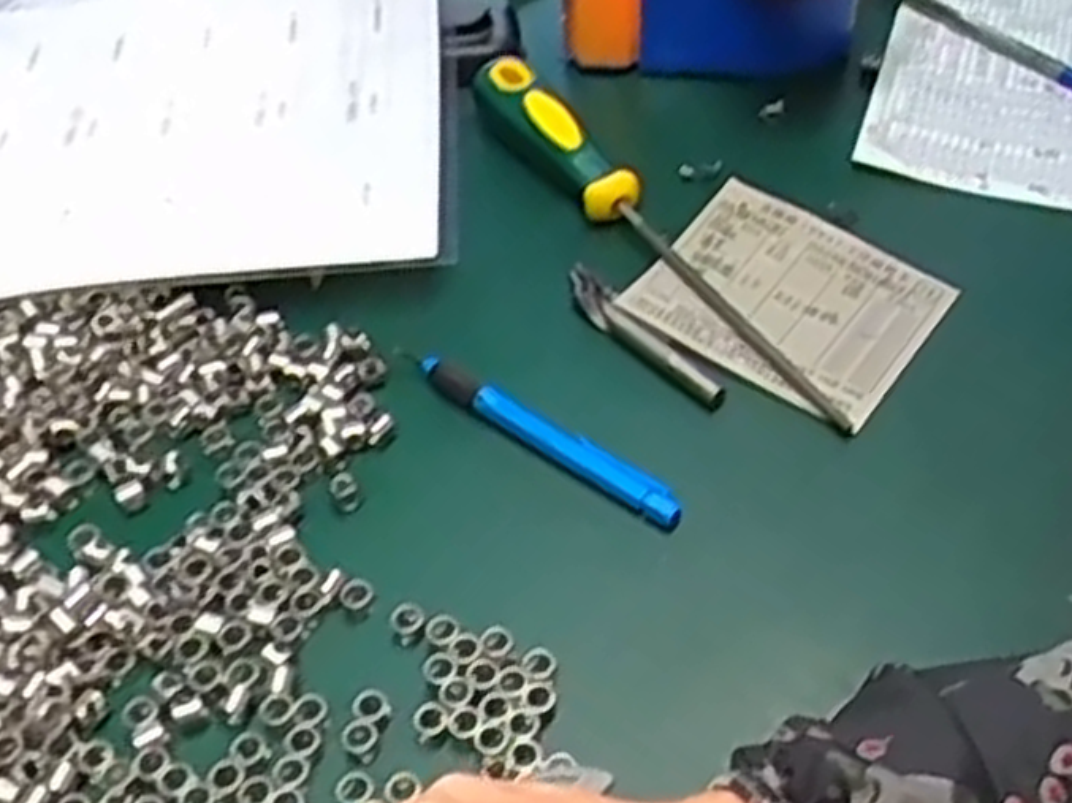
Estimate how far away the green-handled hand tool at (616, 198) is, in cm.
51.0
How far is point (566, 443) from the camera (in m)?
0.445
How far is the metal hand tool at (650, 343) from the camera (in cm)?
48.7
